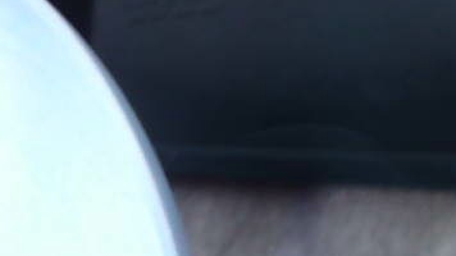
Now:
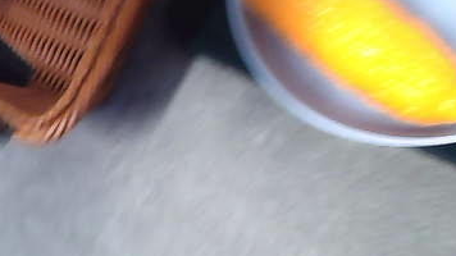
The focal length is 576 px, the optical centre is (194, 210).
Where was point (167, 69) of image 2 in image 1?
hidden
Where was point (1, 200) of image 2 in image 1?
out of view
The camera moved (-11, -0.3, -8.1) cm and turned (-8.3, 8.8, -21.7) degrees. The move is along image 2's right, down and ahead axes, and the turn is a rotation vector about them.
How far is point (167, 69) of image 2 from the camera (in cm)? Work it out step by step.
Same point in image 1: hidden, so can't triangulate
Depth ≈ 36.6 cm
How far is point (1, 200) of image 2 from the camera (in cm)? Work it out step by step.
Same point in image 1: out of view, so can't triangulate
Depth ≈ 40.4 cm
